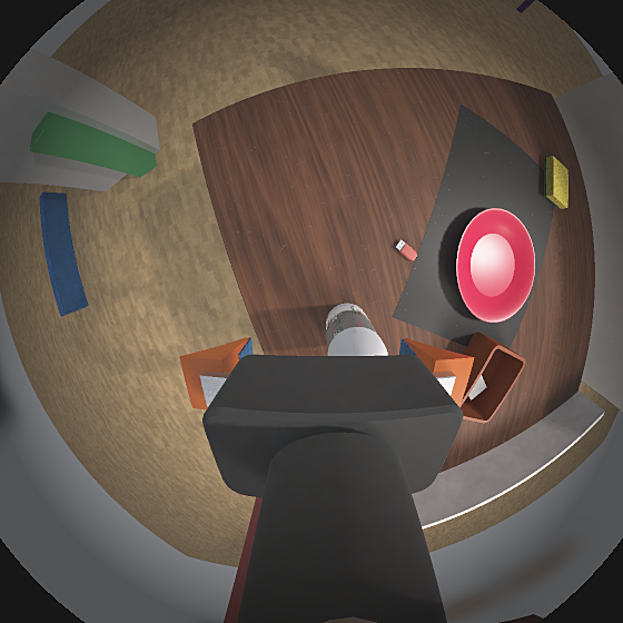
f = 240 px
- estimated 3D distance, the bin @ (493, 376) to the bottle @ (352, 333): 37.4 cm
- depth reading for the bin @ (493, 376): 37.7 cm
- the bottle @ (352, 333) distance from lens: 23.8 cm
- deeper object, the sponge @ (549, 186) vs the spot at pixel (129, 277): The spot at pixel (129, 277)
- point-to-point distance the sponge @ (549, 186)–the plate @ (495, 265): 23.9 cm
